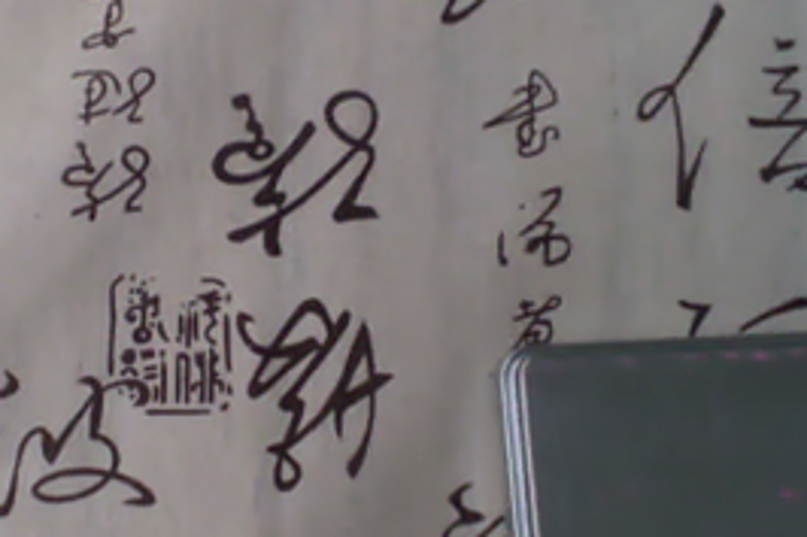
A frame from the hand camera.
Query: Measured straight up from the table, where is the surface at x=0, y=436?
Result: 0 mm
